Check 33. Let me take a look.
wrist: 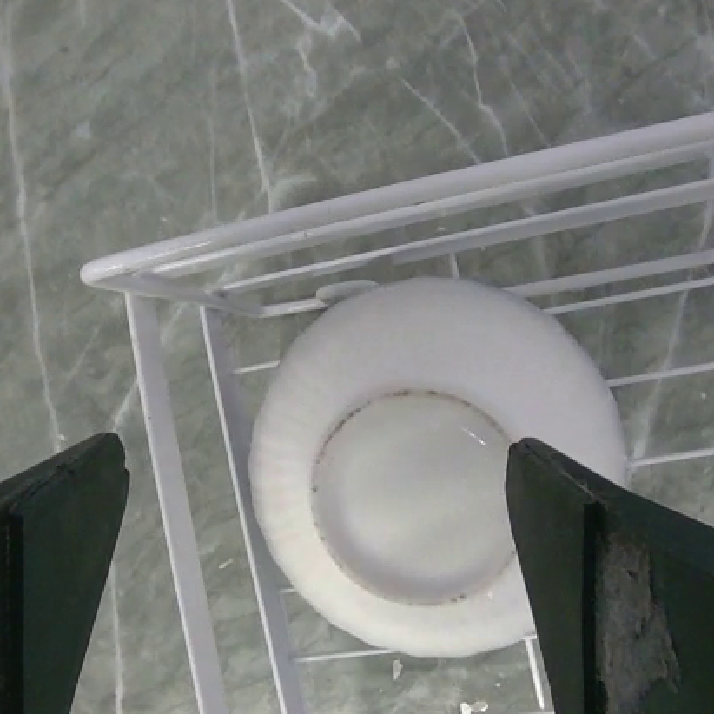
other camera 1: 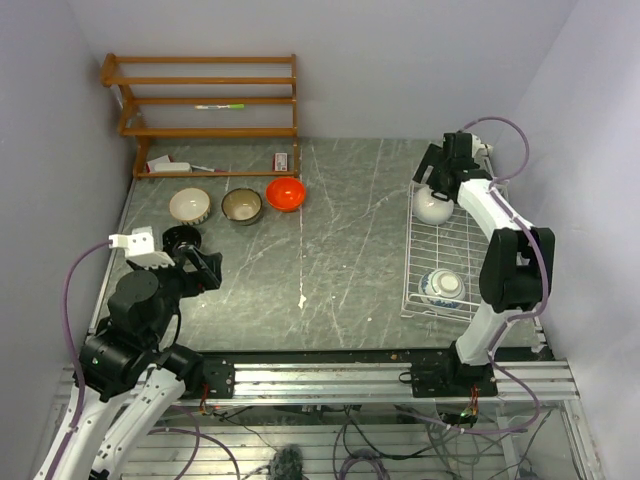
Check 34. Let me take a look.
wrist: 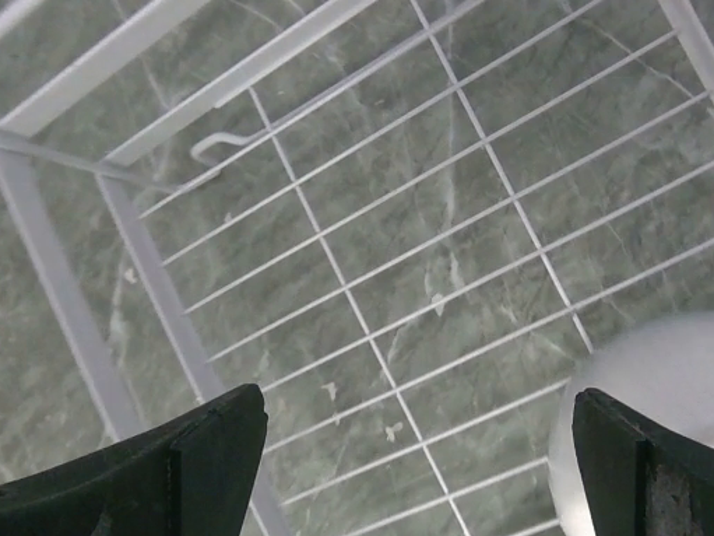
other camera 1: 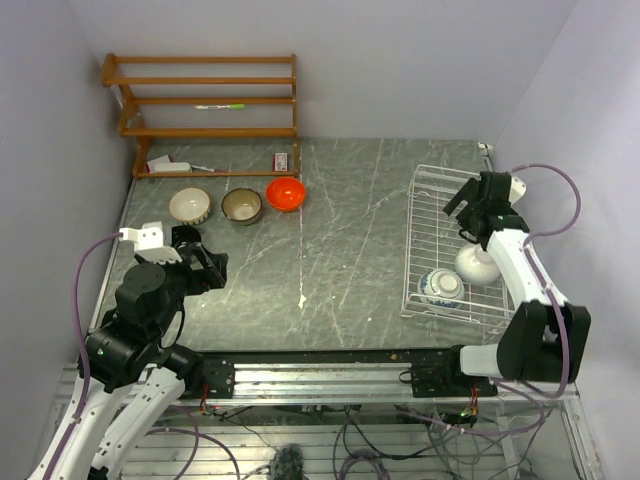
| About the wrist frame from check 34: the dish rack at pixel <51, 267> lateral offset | 15 cm left |
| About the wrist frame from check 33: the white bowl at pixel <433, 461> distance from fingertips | 3 cm |
